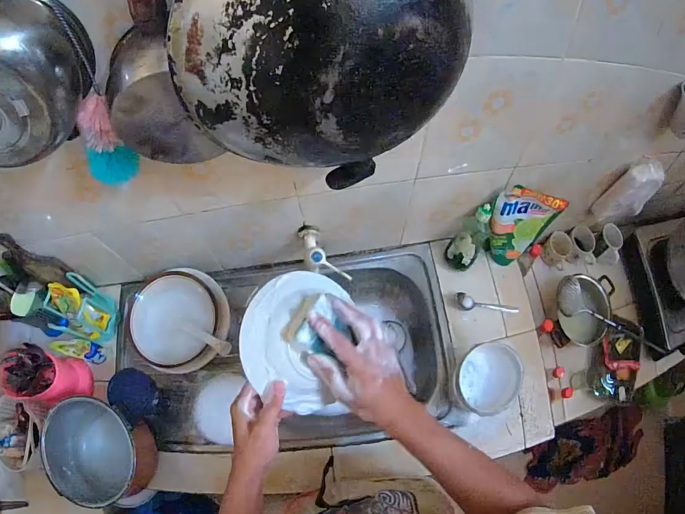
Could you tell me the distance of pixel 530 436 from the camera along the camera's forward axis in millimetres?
671

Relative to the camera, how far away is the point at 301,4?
207 millimetres

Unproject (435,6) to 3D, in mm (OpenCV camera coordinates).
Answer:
(79, -183, 233)

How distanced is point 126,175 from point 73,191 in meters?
0.19

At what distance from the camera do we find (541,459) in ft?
4.34

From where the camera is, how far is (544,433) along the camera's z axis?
0.67 m

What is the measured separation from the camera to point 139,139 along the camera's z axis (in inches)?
13.32

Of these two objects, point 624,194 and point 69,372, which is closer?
point 69,372

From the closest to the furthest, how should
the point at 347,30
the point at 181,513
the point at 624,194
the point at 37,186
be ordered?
the point at 347,30, the point at 37,186, the point at 624,194, the point at 181,513

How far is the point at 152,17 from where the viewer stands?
0.822 feet

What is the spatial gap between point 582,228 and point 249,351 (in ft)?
3.13

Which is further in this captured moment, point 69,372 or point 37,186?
point 69,372

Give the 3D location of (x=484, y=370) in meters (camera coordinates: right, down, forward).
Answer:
(0.282, 0.219, 0.677)

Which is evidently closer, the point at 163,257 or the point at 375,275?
the point at 163,257

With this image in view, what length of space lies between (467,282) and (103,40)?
0.80m

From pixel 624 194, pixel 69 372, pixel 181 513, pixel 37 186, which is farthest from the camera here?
pixel 181 513

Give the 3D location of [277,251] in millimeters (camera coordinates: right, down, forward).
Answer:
(-134, -11, 771)

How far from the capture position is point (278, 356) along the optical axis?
470 mm

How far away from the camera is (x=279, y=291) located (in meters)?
0.50

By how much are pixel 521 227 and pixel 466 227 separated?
0.13 meters

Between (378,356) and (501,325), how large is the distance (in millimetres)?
428

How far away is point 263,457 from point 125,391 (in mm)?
357

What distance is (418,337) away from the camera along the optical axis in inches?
37.11
